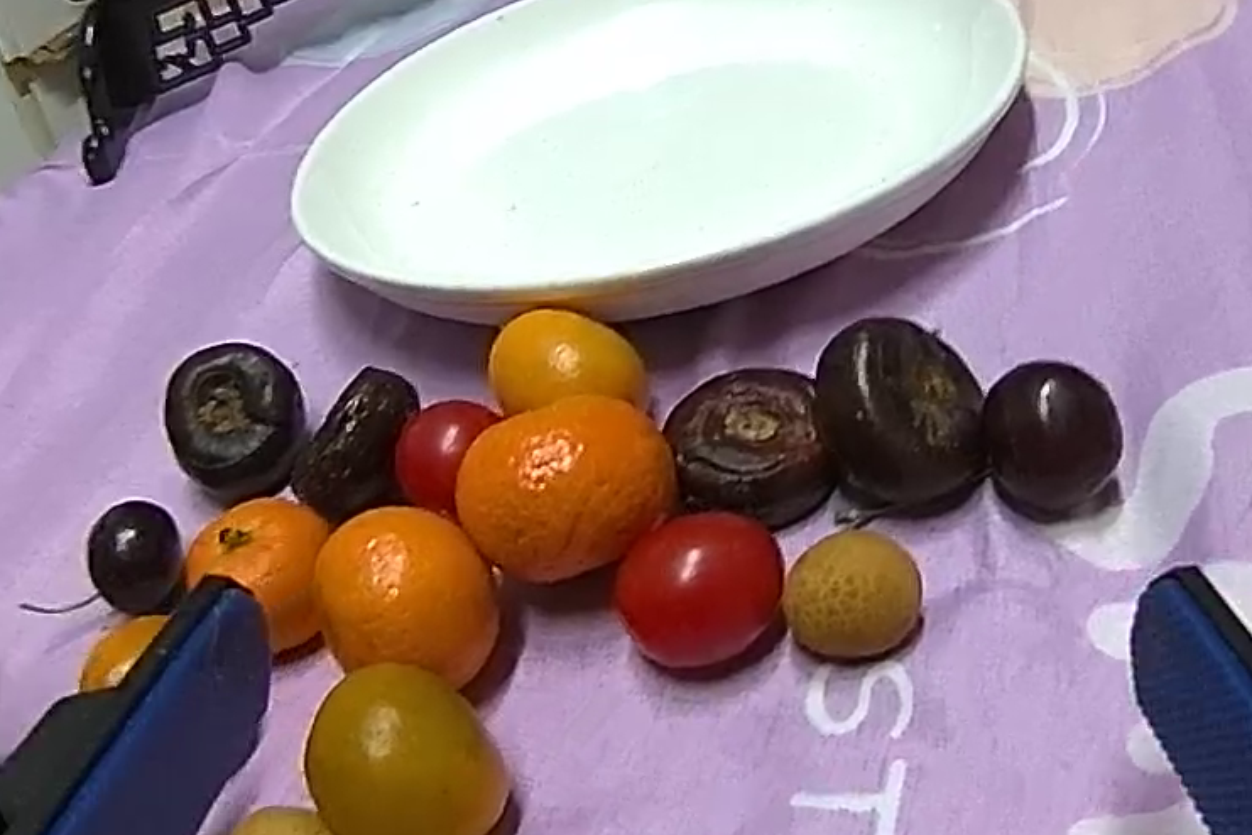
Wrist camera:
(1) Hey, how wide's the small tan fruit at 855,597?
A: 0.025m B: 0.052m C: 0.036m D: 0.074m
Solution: A
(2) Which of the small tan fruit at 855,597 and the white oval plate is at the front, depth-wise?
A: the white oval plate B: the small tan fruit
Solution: B
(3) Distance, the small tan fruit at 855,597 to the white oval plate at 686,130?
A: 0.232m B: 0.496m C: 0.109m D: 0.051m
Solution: A
